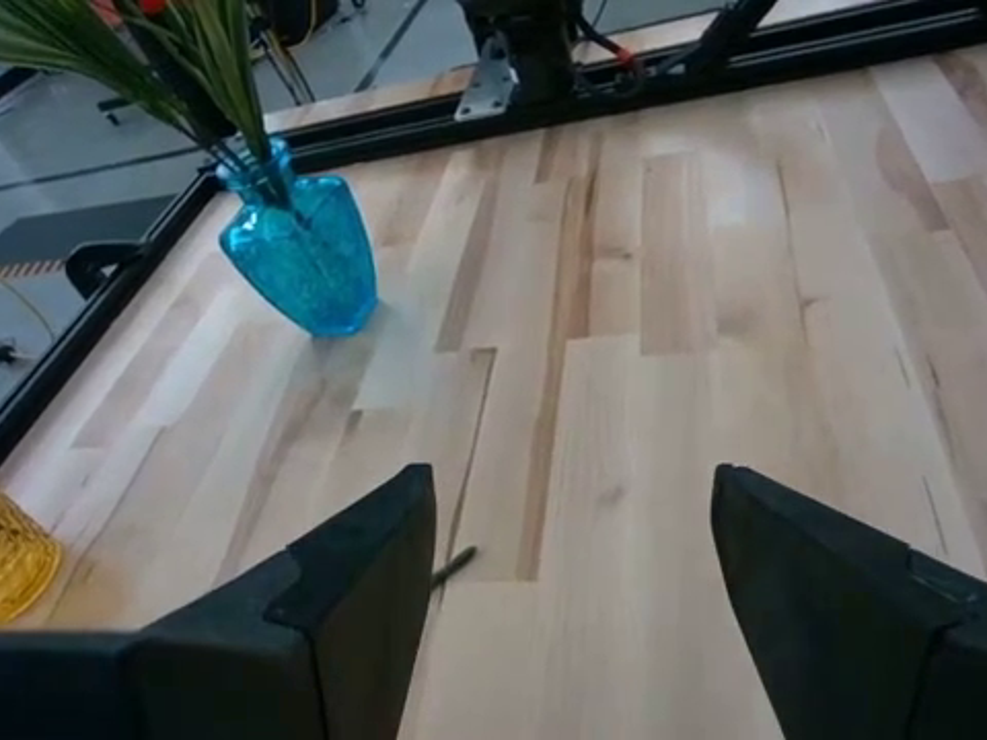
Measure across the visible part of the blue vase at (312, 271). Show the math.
Actual size ≈ 12.4 cm
Edges: (258, 162), (344, 335)
Apparent size = √((344 − 258)² + (335 − 162)²) = 193 px
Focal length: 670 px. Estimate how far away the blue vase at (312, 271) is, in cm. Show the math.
Distance from the camera = focal length × actual size / apparent size = 670 × 12.4 / 193 = 43.0 cm
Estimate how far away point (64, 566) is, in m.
0.38
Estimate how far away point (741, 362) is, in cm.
35.4
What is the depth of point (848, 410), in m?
0.32
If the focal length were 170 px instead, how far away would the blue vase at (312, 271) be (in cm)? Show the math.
Distance from the camera = focal length × actual size / apparent size = 170 × 12.4 / 193 = 10.9 cm
